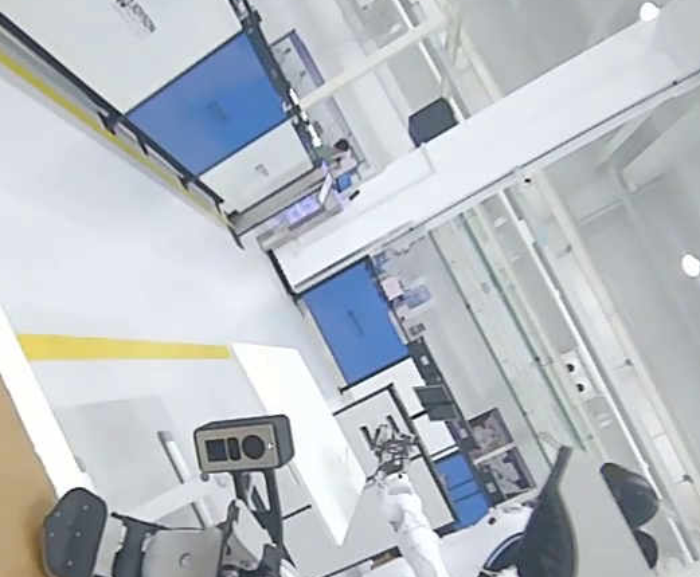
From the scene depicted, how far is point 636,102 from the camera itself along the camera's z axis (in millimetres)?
5736

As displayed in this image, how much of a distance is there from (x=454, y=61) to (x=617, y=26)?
137.3 centimetres

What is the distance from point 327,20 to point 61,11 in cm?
348.4

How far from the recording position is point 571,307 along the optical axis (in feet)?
23.675

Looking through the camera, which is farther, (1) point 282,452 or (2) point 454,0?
(2) point 454,0

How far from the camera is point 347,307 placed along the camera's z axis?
6.905 metres

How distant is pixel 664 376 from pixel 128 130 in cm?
562.5

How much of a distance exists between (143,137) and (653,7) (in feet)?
13.326

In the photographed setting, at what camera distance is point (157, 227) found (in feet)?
13.125

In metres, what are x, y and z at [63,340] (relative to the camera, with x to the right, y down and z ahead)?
(-1.018, 0.169, 2.197)

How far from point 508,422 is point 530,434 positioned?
0.260 meters

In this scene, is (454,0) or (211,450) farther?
(454,0)

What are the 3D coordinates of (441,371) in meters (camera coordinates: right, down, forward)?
(0.974, 0.900, 7.126)

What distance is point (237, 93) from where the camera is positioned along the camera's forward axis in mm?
4552

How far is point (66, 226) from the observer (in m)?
2.735

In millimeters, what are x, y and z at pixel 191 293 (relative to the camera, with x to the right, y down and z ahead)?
(-964, 19, 3956)

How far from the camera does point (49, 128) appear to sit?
10.206 ft

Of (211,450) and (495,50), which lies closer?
(211,450)

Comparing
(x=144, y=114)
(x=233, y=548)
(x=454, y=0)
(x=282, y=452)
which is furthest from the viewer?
(x=454, y=0)

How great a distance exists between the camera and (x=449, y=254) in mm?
7404

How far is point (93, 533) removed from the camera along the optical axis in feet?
1.181

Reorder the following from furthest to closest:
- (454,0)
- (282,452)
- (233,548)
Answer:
(454,0) → (282,452) → (233,548)

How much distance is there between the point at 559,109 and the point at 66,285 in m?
4.728
